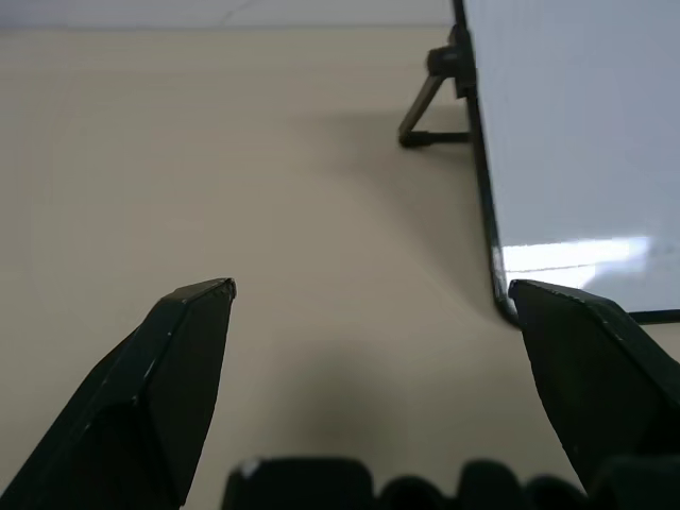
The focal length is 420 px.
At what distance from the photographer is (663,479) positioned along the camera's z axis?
0.163 ft

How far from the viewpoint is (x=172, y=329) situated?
0.07 m

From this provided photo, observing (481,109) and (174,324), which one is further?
(481,109)

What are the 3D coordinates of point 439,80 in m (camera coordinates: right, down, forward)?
(0.049, -0.087, 0.201)

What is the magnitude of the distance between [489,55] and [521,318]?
0.444ft

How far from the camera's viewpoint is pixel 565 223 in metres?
0.17

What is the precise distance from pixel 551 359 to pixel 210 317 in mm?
70

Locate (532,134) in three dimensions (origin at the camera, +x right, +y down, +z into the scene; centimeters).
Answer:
(8.4, -5.4, 17.9)

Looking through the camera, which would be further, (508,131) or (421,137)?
(421,137)

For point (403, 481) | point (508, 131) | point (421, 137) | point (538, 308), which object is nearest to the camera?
point (403, 481)

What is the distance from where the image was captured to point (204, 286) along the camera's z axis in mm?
92

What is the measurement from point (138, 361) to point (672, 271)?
0.20m

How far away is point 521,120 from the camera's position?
18.0 centimetres

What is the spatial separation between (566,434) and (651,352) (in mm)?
24

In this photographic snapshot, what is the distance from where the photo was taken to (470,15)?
18.5 cm

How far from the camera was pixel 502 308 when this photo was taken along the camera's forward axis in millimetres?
174

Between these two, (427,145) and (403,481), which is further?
(427,145)

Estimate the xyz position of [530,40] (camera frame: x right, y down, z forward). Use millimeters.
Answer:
(86, -99, 185)

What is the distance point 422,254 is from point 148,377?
16.9 cm

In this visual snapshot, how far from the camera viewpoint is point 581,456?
74mm

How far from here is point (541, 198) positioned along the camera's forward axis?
0.17 meters

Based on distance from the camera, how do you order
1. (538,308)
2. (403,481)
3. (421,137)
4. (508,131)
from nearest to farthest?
(403,481) → (538,308) → (508,131) → (421,137)

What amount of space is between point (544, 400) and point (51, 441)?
0.287ft
